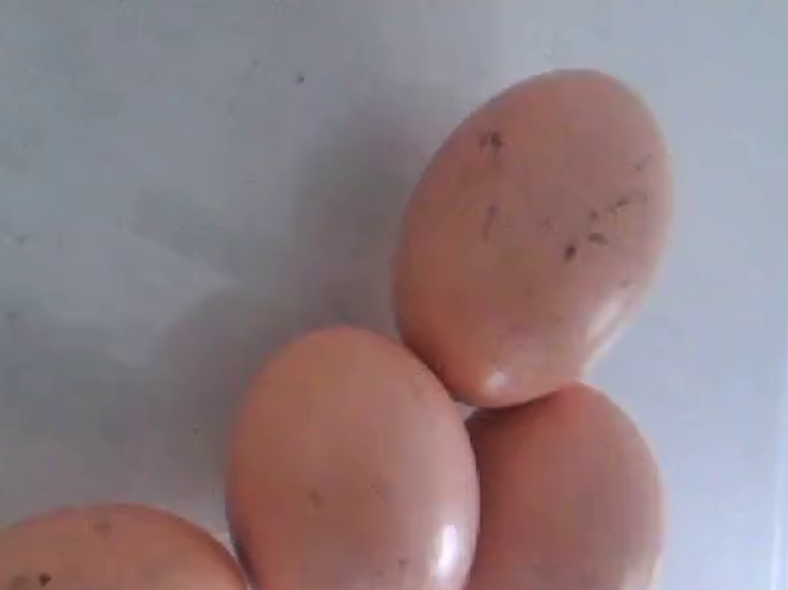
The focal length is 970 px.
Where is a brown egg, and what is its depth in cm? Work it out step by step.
Pixel: (540, 214)
Edge pixels: (432, 369), (637, 96)
Apparent size = √((637 − 432)² + (369 − 96)²) = 341 px
Real size ≈ 5.3 cm
Depth = focal length × real size / apparent size = 970 × 5.3 / 341 = 15.1 cm
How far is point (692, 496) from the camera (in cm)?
24.2
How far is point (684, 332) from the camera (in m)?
0.227
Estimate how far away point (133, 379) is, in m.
0.178
